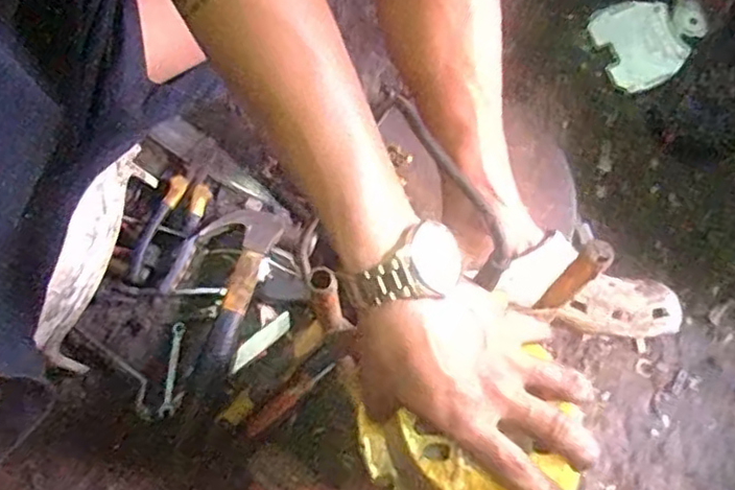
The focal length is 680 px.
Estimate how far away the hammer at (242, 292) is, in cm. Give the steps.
Opposite edges: (262, 211), (189, 393)
True size parallel to the image plane ~ 22.0 cm
Size in the image = sqrt((262 - 189)**2 + (393 - 211)**2) = 196 px
Distance from the camera = focal length * true size / size in the image = 680 * 22.0 / 196 = 76.3 cm
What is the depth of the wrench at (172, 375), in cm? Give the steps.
Opposite edges: (183, 322), (167, 417)
True size parallel to the image plane ~ 10.5 cm
Size in the image = sqrt((183 - 167)**2 + (417 - 322)**2) = 96 px
Distance from the camera = focal length * true size / size in the image = 680 * 10.5 / 96 = 74.4 cm
